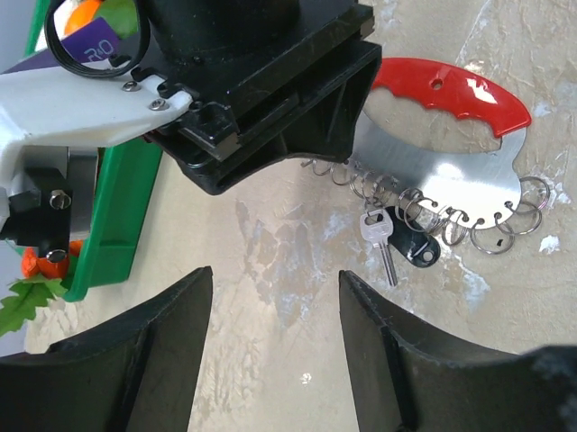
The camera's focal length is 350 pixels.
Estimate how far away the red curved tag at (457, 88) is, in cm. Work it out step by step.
Actual size ≈ 2.7 cm
Edges: (448, 112), (465, 70)
Size in the image = √((465 - 448)² + (112 - 70)²) = 45 px
Depth = focal length · actual size / size in the image = 350 · 2.7 / 45 = 21.0 cm
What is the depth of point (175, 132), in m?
0.119
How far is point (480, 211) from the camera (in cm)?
21.1
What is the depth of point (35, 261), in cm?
32.7
